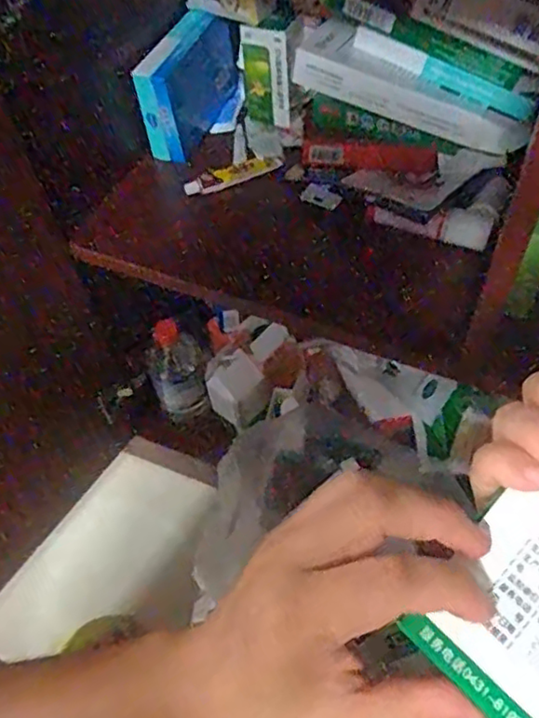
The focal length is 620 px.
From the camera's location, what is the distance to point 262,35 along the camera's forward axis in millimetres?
631

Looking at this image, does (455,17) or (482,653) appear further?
(455,17)

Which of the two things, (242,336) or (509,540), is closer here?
(509,540)

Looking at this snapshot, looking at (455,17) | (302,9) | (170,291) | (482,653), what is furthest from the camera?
(170,291)

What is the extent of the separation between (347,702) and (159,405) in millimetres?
630

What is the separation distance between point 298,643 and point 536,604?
0.084 metres

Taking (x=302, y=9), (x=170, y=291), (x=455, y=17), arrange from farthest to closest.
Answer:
1. (x=170, y=291)
2. (x=302, y=9)
3. (x=455, y=17)

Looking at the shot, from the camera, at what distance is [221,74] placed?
2.223 feet

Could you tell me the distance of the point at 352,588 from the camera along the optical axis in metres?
0.205

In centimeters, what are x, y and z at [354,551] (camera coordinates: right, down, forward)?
(2.9, 6.5, 21.2)

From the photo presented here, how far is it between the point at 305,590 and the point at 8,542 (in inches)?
27.64

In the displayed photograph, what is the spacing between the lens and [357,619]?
0.203m

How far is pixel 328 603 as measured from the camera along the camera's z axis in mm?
206

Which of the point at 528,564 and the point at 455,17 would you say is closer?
the point at 528,564

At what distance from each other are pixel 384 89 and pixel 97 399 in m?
0.492

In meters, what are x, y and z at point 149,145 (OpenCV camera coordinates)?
(-0.131, -0.234, 0.682)

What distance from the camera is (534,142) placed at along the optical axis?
1.831 ft

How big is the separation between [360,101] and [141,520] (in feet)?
1.941

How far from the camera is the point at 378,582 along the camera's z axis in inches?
7.98

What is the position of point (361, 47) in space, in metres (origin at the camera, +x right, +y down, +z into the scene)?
(0.086, -0.292, 0.569)

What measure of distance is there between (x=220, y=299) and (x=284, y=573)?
21.87 inches

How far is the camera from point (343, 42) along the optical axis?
575 mm

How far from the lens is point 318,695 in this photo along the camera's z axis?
21.6 centimetres
